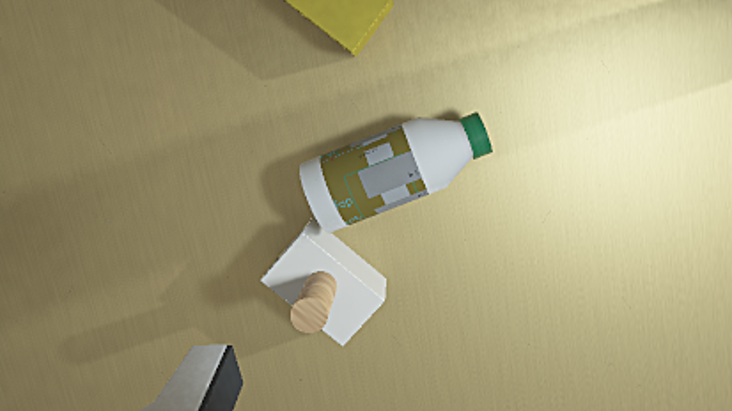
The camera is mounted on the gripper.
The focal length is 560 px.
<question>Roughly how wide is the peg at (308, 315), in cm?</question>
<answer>2.2 cm.</answer>
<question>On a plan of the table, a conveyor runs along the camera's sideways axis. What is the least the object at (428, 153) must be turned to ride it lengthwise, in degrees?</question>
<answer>22°.</answer>
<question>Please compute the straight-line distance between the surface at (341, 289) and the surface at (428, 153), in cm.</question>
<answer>11.0 cm.</answer>
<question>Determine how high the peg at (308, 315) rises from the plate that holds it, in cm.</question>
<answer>5.1 cm.</answer>
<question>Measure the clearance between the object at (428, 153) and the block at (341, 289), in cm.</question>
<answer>0.7 cm.</answer>
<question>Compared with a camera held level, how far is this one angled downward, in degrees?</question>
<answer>78°.</answer>
